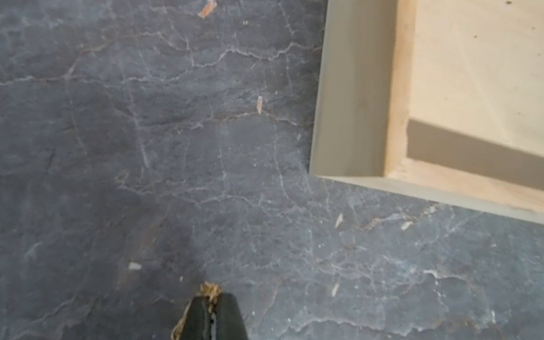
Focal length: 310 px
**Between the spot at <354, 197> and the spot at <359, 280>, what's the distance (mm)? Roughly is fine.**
31 mm.

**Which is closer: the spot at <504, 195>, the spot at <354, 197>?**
The spot at <504, 195>.

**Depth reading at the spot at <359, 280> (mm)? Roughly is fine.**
139 mm.

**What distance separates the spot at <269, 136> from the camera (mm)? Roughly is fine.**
122 mm.

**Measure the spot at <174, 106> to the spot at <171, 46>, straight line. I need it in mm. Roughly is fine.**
21 mm.

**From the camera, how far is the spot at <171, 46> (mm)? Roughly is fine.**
105 mm.

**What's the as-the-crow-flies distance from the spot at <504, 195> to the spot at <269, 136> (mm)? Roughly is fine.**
76 mm.

